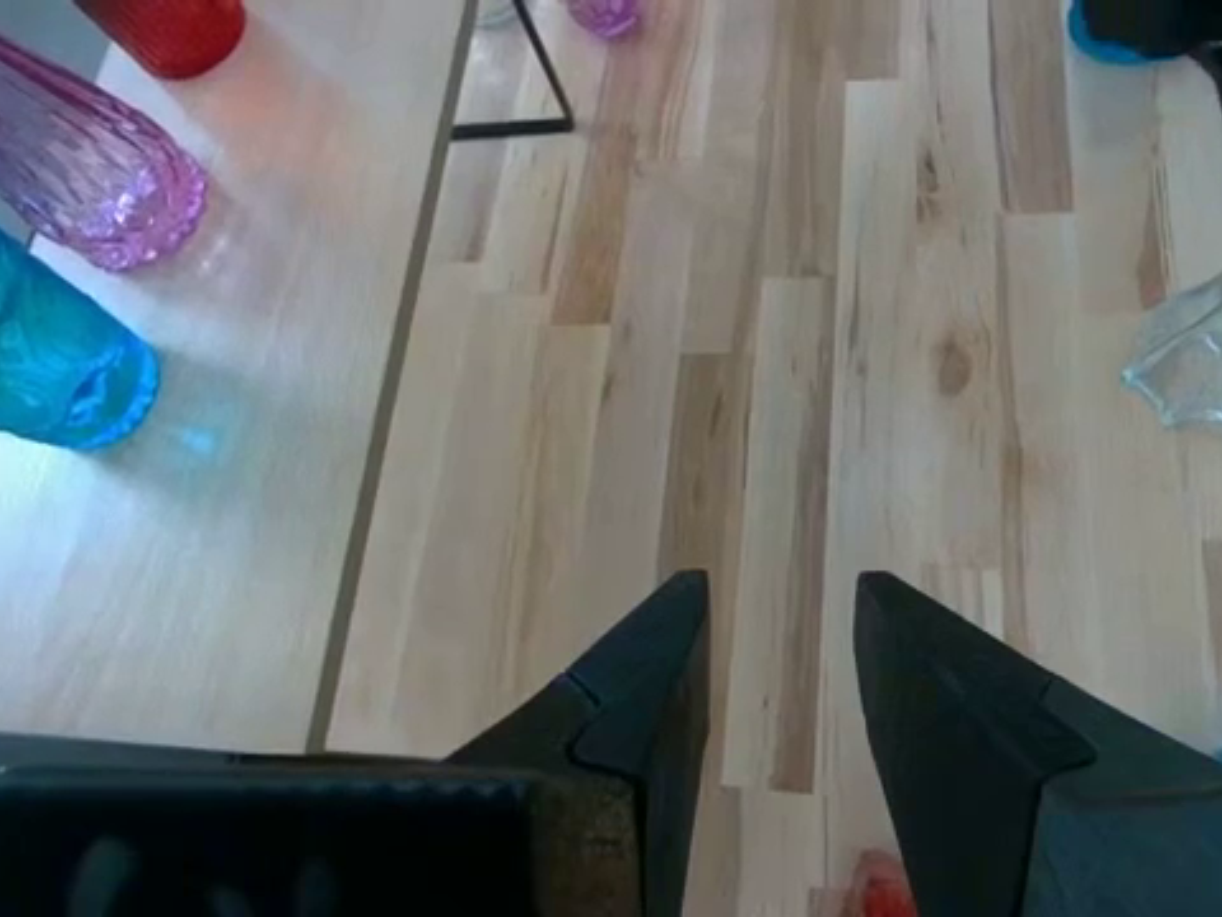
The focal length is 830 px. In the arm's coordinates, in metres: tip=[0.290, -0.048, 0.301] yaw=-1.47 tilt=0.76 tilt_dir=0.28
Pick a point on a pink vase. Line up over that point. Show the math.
Pink vase: pixel (87, 166)
Where the gripper would land: (850, 752)
Offset right in the picture ≈ -0.291 m
Offset up in the picture ≈ 0.218 m
Picture right, in the arm's axes = (cos(yaw), sin(yaw)) = (cos(-1.47), sin(-1.47)) = (0.101, -0.995)
Picture up, in the arm's axes = (-sin(yaw), cos(yaw)) = (0.995, 0.101)
Move = offset right × picture right + offset up × picture up = -0.291 × (0.101, -0.995) + 0.218 × (0.995, 0.101) = (0.188, 0.312) m
Target = tip + move = (0.290, -0.048) + (0.188, 0.312) = (0.478, 0.264) m
Length of the move = √(0.188² + 0.312²) = 0.364 m
Lined up to begin with (within 0.02 m)? 0.364 ≥ 0.02, so no
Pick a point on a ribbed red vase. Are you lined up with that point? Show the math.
Ribbed red vase: pixel (179, 36)
Where the gripper would land: (850, 752)
Offset right in the picture ≈ -0.293 m
Offset up in the picture ≈ 0.314 m
Picture right, in the arm's axes = (cos(yaw), sin(yaw)) = (cos(-1.47), sin(-1.47)) = (0.101, -0.995)
Picture up, in the arm's axes = (-sin(yaw), cos(yaw)) = (0.995, 0.101)
Move = offset right × picture right + offset up × picture up = -0.293 × (0.101, -0.995) + 0.314 × (0.995, 0.101) = (0.283, 0.323) m
Target = tip + move = (0.290, -0.048) + (0.283, 0.323) = (0.573, 0.275) m
Length of the move = √(0.283² + 0.323²) = 0.429 m
Lined up (within 0.02 m)? 0.429 ≥ 0.02, so no
